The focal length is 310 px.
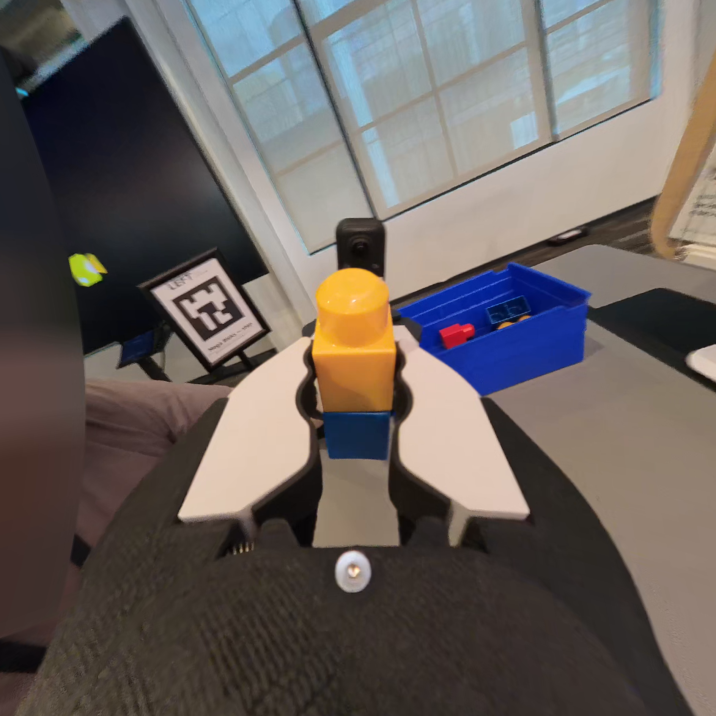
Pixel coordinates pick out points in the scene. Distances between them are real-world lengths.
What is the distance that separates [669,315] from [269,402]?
569 millimetres

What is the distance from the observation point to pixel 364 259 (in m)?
0.278

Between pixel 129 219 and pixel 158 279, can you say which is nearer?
pixel 158 279

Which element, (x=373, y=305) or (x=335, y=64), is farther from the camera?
(x=335, y=64)

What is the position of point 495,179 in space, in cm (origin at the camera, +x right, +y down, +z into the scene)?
(114.6, -148.6, 255.2)

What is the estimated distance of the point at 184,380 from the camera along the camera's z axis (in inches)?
123.08

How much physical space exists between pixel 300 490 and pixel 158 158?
166.5 centimetres

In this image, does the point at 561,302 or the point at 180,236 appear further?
the point at 180,236

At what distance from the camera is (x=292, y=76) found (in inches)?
91.97

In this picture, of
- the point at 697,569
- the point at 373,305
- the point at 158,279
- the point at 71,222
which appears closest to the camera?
the point at 373,305

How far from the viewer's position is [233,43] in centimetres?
225.3

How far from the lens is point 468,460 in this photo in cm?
7.4

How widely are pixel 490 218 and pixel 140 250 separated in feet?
8.573

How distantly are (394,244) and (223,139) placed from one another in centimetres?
158.4

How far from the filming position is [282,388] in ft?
0.322

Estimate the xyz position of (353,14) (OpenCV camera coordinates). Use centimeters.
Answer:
(-3.2, -243.9, 217.8)

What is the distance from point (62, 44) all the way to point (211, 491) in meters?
3.685

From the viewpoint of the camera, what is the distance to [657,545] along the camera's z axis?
0.768ft

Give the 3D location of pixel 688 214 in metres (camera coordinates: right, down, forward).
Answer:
(0.322, -0.140, 0.299)

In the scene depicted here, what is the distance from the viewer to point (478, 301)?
0.576 m

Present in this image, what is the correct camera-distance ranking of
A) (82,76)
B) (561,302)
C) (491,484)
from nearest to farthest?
(491,484) < (561,302) < (82,76)

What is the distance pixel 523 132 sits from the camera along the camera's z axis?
2463 mm

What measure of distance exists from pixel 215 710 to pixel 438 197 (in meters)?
3.032
